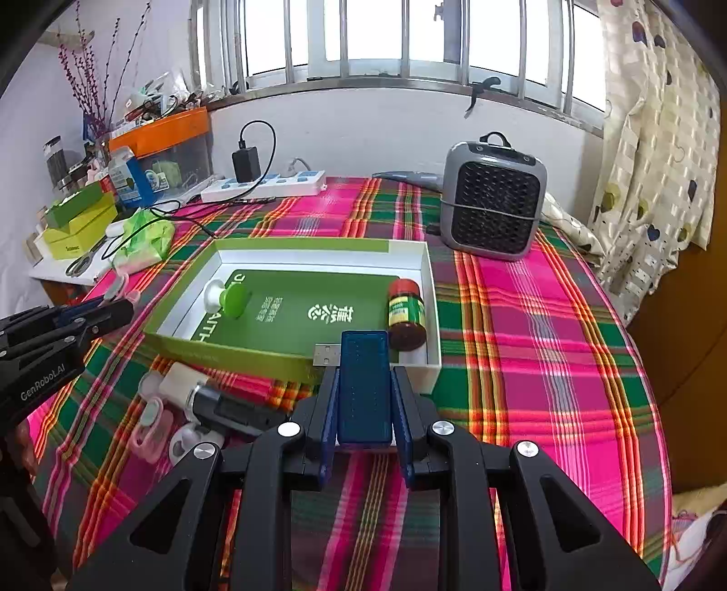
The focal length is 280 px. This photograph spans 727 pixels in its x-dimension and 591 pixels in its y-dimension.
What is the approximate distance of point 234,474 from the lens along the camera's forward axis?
0.196 feet

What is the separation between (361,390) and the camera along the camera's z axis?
11.0 cm

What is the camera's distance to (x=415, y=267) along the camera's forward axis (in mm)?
286

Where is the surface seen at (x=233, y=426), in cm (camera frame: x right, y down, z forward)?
(-7.8, 7.4, 14.6)

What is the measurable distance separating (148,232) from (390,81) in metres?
0.57

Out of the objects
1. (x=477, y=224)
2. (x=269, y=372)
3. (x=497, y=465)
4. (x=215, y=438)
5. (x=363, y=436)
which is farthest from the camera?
(x=477, y=224)

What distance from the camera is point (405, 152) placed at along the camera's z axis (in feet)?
1.93

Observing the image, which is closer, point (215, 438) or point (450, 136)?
point (215, 438)

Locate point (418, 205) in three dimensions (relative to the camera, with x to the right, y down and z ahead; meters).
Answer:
(0.091, -0.159, 0.421)

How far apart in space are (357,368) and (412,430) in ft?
0.15

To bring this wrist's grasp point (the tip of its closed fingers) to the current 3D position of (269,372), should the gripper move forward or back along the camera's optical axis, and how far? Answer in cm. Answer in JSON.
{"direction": "forward", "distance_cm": 6.1}

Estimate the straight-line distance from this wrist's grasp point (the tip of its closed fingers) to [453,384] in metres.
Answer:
0.09

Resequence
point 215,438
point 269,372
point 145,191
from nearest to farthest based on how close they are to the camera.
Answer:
point 215,438, point 269,372, point 145,191

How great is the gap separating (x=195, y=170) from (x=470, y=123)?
27.60 inches

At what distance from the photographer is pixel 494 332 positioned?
227mm

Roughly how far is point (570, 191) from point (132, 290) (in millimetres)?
941

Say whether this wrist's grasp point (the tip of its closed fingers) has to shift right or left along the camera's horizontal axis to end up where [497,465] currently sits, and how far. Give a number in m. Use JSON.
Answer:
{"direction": "right", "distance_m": 0.037}

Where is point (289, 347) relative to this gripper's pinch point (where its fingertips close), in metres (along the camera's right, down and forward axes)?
(-0.059, -0.003, 0.090)

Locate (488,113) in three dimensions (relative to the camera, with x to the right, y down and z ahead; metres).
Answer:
(0.290, -0.438, 0.480)

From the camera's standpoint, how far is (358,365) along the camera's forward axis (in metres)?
0.12

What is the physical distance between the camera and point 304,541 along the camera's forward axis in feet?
0.38

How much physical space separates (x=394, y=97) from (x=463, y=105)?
158mm

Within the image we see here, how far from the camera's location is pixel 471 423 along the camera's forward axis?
0.17m

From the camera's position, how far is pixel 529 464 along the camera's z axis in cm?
5.4

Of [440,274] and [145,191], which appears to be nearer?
[440,274]

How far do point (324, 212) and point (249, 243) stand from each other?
155 mm

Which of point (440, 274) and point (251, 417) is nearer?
point (251, 417)
